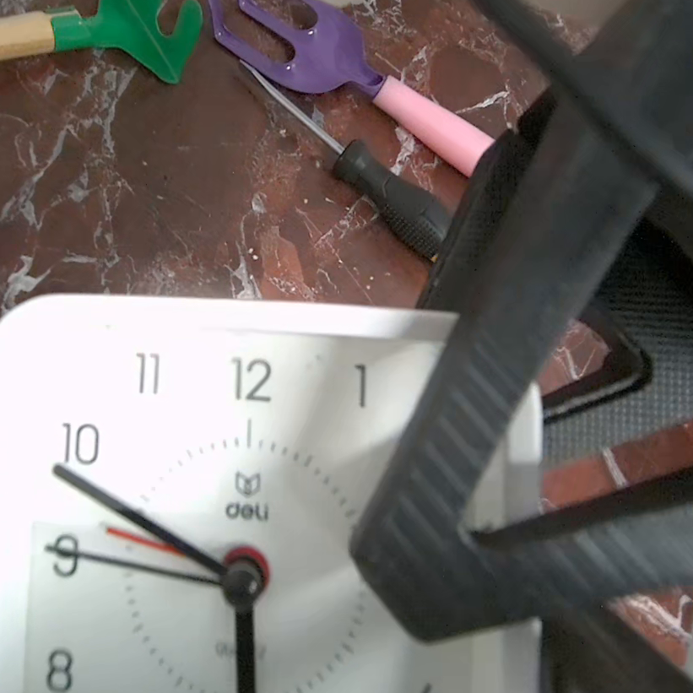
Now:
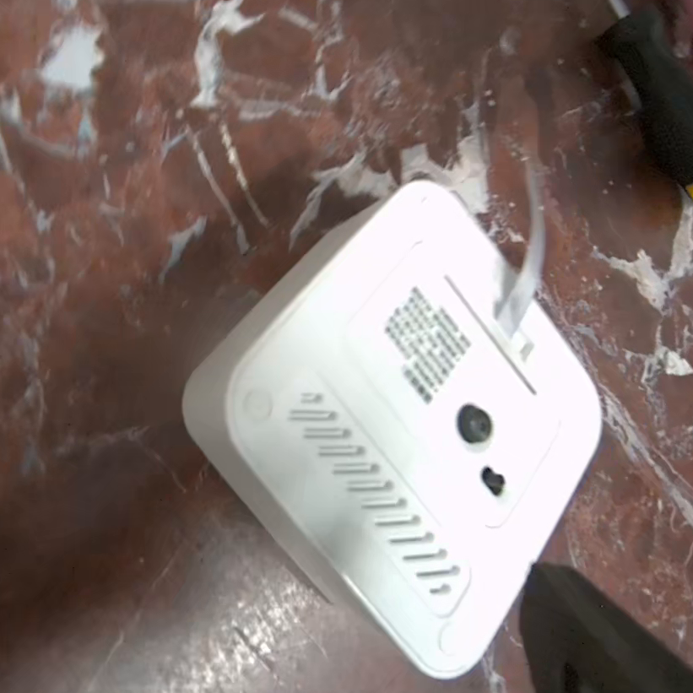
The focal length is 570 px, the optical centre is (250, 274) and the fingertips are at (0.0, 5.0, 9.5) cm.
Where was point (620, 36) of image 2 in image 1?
[346, 167]
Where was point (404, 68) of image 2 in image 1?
[176, 260]
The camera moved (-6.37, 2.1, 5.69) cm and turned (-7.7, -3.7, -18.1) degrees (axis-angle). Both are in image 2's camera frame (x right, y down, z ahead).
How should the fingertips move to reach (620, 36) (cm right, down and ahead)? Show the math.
Same point in image 1: (346, 167)
Lens distortion: small
Corrected for the turn = (346, 167) rotated by (7.7, 3.7, 18.1) degrees = (430, 128)
Shift in x = 430 - 620 = -190 px
Pixels from centre = 430 - 250 = 180 px
Depth = (focal length * move right - pixels from centre * move ahead) / shift = (570 * (-6.37) - 180 * 5.69) / (-190) = (-3630.9 - 1024.2) / (-190) = -4655.1 / (-190) = 24.5 cm
Right of the camera ≈ 15.9 cm
Down from the camera ≈ -9.6 cm
Offset = (right, down, depth) - fingertips = (15.9, -9.6, 24.5) - (0.0, 5.0, 9.5) = (15.9, -14.6, 15.0) cm
Between the fingers? no
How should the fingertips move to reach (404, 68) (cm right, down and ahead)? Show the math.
Same point in image 1: (176, 260)
Lens distortion: small
Corrected for the turn = (176, 260) rotated by (7.7, 3.7, 18.1) degrees = (232, 167)
Shift in x = 232 - 404 = -172 px
Pixels from centre = 232 - 250 = -18 px
Depth = (focal length * move right - pixels from centre * move ahead) / shift = (570 * (-6.37) - (-18) * 5.69) / (-172) = (-3630.9 - (-102.42)) / (-172) = -3528.48 / (-172) = 20.5 cm
Right of the camera ≈ 5.5 cm
Down from the camera ≈ -6.9 cm
Offset = (right, down, depth) - fingertips = (5.5, -6.9, 20.5) - (0.0, 5.0, 9.5) = (5.5, -11.9, 11.0) cm
Between the fingers? no
